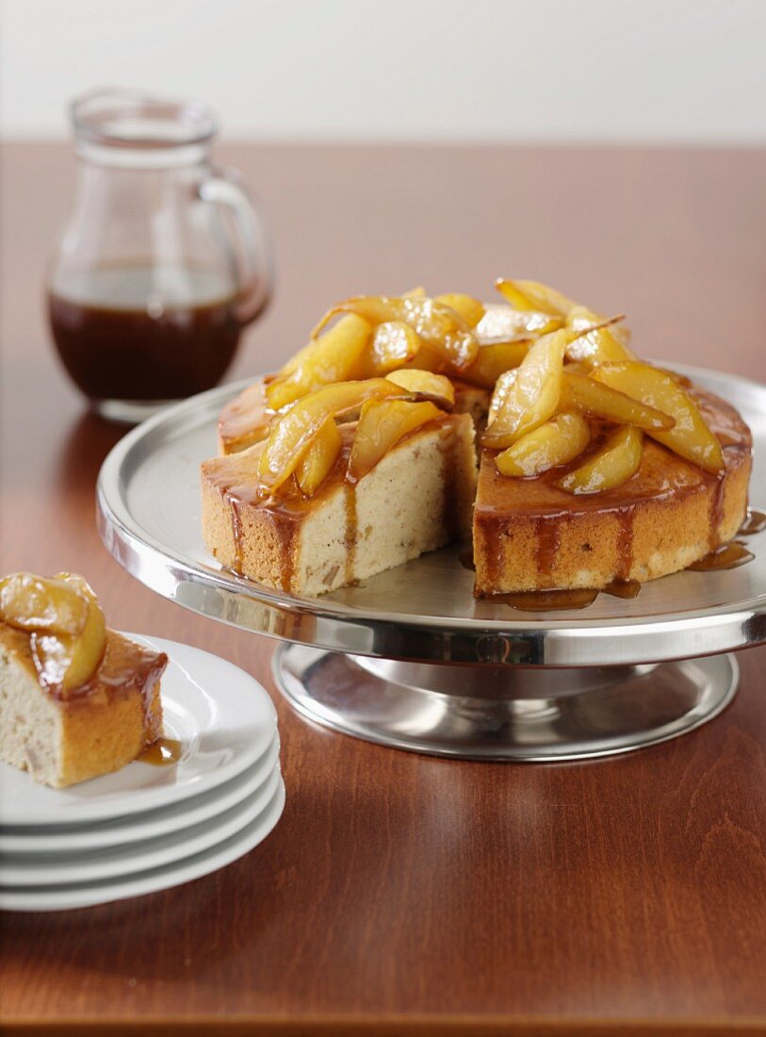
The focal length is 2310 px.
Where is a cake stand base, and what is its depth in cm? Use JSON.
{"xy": [504, 703], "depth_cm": 83.7}
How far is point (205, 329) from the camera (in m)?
1.125
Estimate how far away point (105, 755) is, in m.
0.733
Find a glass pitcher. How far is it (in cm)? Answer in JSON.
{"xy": [153, 255], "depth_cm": 111.8}
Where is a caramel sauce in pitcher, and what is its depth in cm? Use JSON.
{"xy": [143, 330], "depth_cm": 110.3}
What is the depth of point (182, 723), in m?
0.757
